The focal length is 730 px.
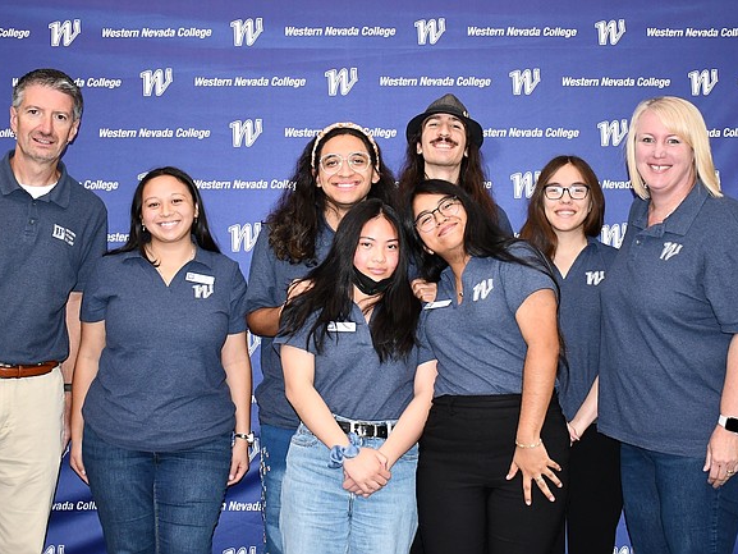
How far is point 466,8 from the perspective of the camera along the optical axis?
342 centimetres

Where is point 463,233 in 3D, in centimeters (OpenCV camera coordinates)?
(27, -12, 208)

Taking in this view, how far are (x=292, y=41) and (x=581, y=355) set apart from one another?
6.44 feet

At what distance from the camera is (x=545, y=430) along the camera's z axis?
77.6 inches

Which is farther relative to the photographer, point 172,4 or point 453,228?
point 172,4

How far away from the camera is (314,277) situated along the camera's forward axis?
2.06 m

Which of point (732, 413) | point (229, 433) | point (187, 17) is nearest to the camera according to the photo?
point (732, 413)

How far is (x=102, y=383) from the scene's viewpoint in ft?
7.55

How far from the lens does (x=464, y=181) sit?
2744mm

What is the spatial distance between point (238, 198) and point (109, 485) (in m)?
1.58

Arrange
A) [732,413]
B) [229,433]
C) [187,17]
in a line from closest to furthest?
[732,413] < [229,433] < [187,17]

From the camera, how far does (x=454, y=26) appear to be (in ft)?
11.2

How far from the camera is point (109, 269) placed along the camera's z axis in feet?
7.75

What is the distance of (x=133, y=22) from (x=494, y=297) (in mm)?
2348

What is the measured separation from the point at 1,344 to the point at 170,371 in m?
0.63

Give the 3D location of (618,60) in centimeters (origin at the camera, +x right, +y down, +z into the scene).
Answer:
(116, -100, 340)

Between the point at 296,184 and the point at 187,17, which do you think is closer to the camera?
the point at 296,184

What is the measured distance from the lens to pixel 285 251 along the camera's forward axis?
7.73 ft

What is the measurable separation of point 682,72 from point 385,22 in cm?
139

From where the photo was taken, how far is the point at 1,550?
2506mm

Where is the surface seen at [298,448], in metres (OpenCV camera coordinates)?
(-0.19, 0.46, 1.96)

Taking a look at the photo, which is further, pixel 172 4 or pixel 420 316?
pixel 172 4

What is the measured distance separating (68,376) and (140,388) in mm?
683
